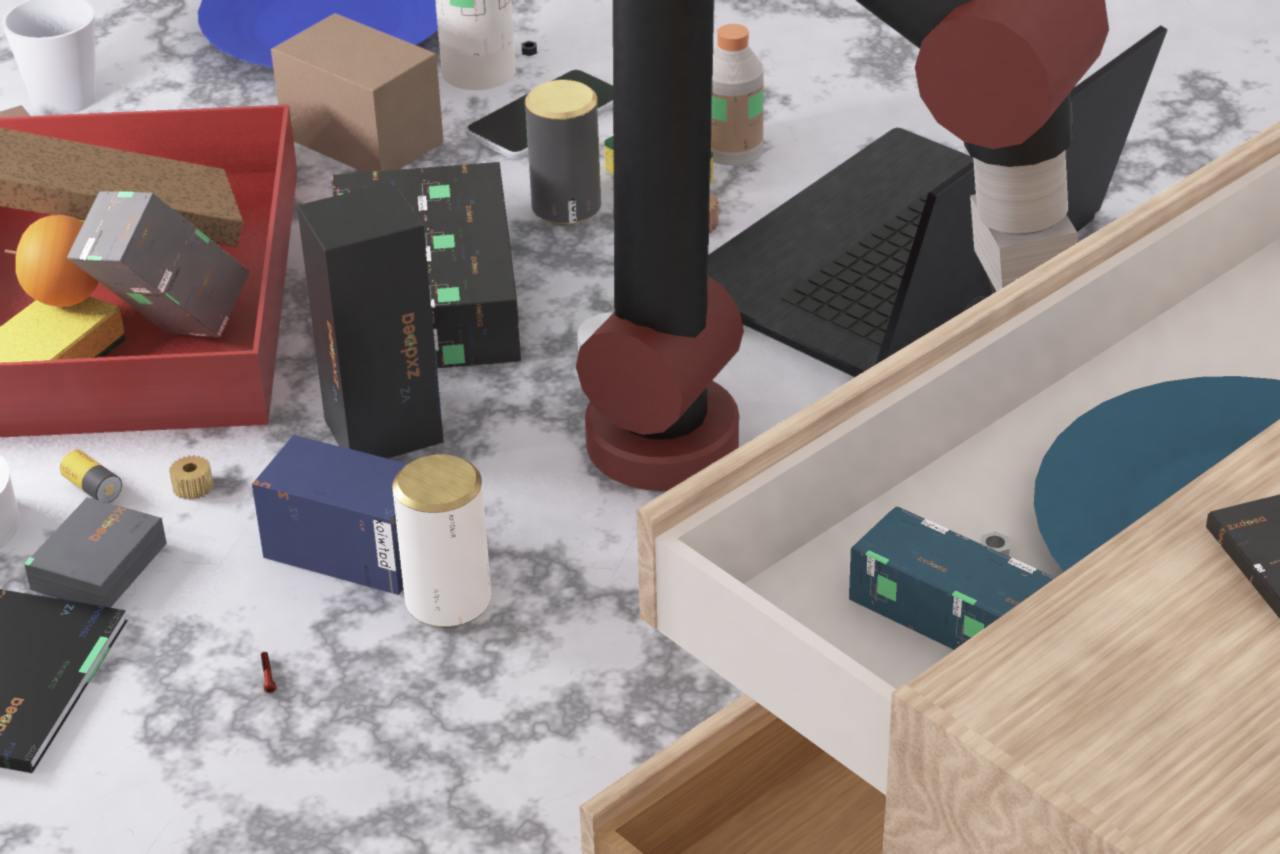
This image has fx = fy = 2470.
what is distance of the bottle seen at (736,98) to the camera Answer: 234 centimetres or so.
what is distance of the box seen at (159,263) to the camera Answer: 208 centimetres or so.
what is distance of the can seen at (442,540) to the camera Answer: 182 centimetres or so.
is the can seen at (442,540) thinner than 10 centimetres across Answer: Yes
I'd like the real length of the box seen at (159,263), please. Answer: I'd say 15 centimetres.
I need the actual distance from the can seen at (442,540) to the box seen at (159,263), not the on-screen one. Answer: About 43 centimetres apart.
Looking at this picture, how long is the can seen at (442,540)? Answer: Approximately 13 centimetres.
